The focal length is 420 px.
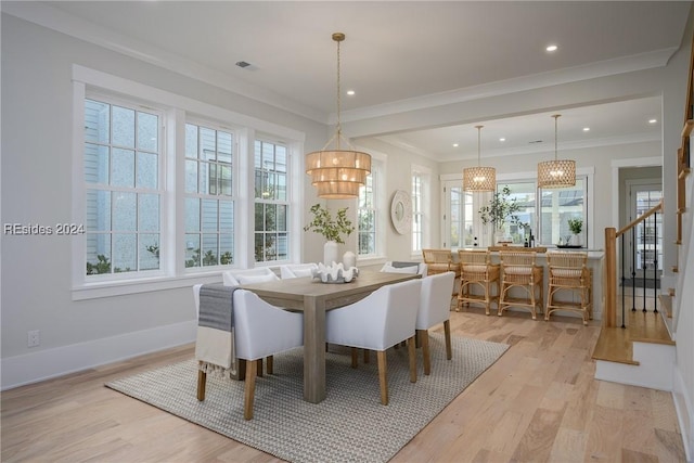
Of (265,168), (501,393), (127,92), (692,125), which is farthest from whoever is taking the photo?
(265,168)

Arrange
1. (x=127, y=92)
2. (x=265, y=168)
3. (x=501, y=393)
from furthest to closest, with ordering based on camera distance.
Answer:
1. (x=265, y=168)
2. (x=127, y=92)
3. (x=501, y=393)

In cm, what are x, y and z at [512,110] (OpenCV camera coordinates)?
(185, -136, 476)

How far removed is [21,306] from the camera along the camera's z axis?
3.12 m

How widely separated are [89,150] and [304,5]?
2.18 meters

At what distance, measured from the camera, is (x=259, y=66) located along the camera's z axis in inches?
170

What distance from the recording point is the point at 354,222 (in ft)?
21.5

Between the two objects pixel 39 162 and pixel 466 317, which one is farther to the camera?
pixel 466 317

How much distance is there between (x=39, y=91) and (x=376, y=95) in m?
3.43

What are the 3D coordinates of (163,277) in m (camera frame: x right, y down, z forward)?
(-1.78, 0.44, 4.12)

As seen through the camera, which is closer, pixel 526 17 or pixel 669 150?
pixel 526 17

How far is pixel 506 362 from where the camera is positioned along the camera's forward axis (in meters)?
3.69

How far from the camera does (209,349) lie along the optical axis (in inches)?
105

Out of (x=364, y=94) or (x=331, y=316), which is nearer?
(x=331, y=316)

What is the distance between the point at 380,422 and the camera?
8.18 feet

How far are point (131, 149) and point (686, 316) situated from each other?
443 cm

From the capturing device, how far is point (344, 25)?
3451mm

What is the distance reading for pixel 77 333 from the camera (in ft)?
11.3

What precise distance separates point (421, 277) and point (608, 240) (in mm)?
1709

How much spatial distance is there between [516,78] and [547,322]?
2964 mm

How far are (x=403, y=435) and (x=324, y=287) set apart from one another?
1187 millimetres

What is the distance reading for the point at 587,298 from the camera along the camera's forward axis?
5.38 m

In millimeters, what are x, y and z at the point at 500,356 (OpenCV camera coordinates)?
(1393, 1132, 3854)
